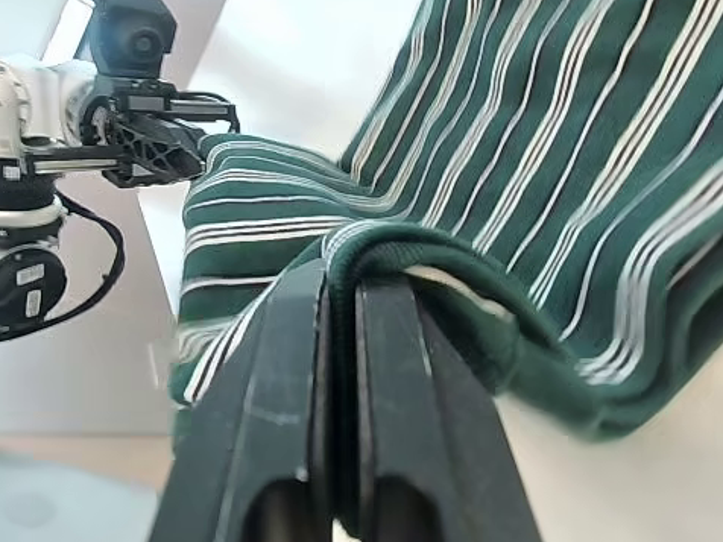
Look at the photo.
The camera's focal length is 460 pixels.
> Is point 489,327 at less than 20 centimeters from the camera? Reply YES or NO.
YES
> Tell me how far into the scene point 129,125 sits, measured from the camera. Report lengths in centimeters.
The depth is 26.8 centimeters.
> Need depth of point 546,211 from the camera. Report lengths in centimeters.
Close to 17.9 centimeters.
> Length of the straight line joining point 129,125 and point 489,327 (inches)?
The distance is about 10.5 inches.
